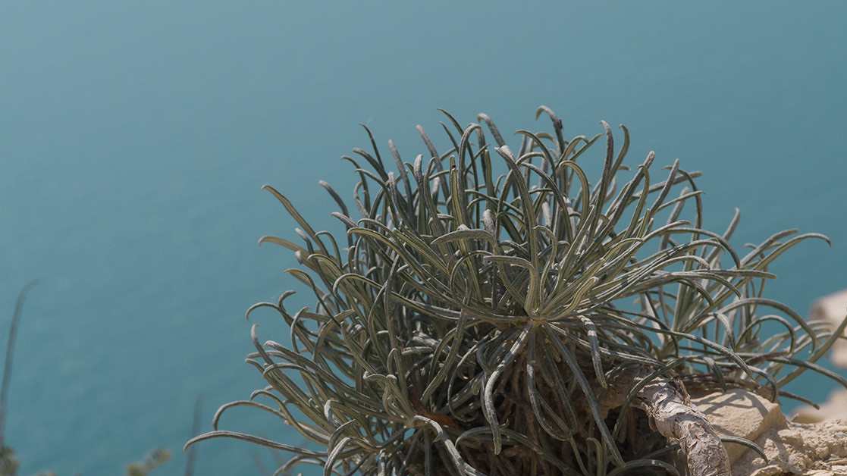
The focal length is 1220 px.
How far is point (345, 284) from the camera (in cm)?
55.6
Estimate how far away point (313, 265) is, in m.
0.588
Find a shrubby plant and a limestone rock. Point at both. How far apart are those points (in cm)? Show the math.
Shrubby plant: pixel (506, 373), depth ≈ 57.1 cm
Limestone rock: pixel (740, 418), depth ≈ 57.7 cm
Gap in the image plane ≈ 11.3 cm
Depth gap = 57.7 − 57.1 = 0.6 cm
Distance = √(gap in the image plane² + depth gap²) = √(11.3² + 0.6²) = 11.3 cm
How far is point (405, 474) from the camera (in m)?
0.592
